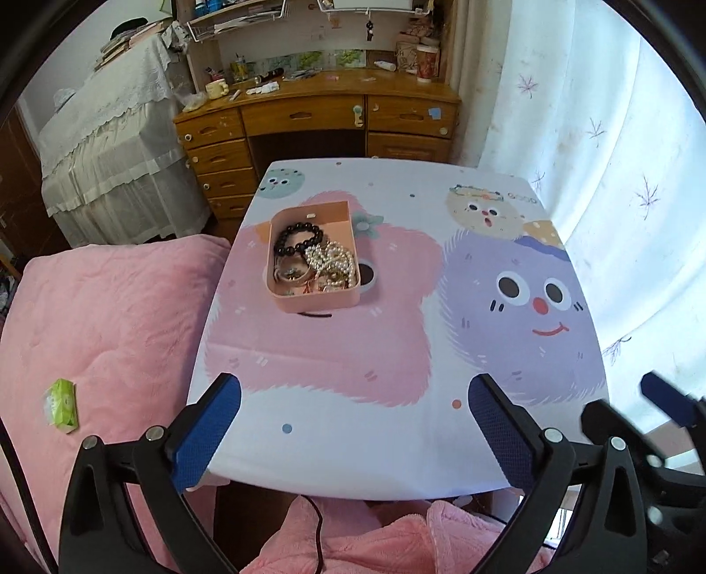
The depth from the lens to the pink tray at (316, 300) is 0.363 metres.
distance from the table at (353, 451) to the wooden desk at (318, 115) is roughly 1.051 metres
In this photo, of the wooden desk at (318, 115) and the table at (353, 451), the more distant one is the wooden desk.
